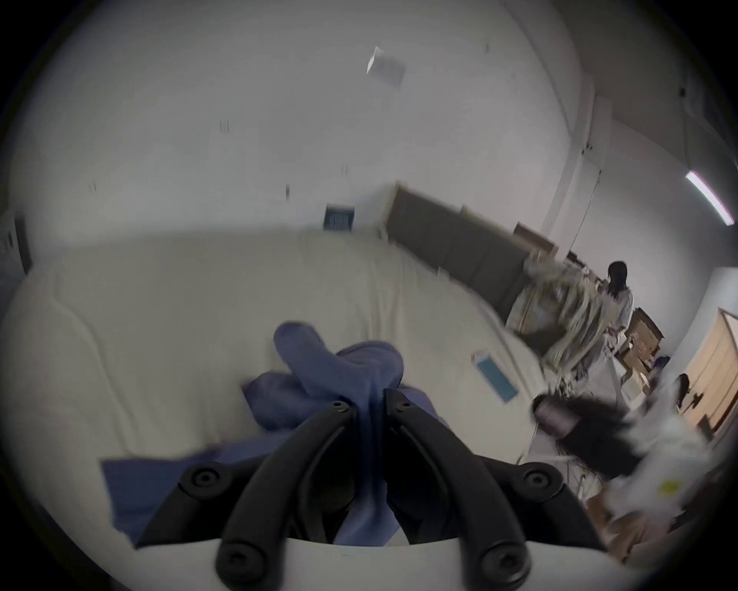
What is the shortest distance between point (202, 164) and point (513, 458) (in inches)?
53.68

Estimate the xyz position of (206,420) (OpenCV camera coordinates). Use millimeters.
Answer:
(-246, 188, 236)

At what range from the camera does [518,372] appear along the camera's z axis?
20.77 inches

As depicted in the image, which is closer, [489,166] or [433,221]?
[433,221]

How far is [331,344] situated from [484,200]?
2.009m

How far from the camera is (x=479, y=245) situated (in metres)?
0.775

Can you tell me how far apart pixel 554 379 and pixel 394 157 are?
50.92 inches

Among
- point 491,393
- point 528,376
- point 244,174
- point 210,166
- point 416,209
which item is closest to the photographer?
point 491,393

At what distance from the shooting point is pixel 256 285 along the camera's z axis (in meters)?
0.541

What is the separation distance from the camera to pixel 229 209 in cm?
79.9

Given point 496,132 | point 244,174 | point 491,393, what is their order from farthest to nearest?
point 496,132, point 244,174, point 491,393

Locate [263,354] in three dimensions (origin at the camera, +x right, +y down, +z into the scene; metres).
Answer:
(-0.202, 0.112, 0.377)

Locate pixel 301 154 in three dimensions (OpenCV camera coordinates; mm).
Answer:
(-308, -645, 839)

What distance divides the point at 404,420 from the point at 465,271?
2.823ft

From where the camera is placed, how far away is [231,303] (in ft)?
1.498

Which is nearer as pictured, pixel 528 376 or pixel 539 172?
pixel 528 376

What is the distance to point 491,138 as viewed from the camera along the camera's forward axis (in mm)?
1321

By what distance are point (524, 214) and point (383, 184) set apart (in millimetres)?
2344

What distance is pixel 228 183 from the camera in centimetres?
73.3

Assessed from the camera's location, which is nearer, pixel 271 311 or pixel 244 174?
pixel 271 311

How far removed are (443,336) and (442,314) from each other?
10.0cm

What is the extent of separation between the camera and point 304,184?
0.934m

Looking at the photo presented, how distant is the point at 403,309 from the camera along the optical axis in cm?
62.8
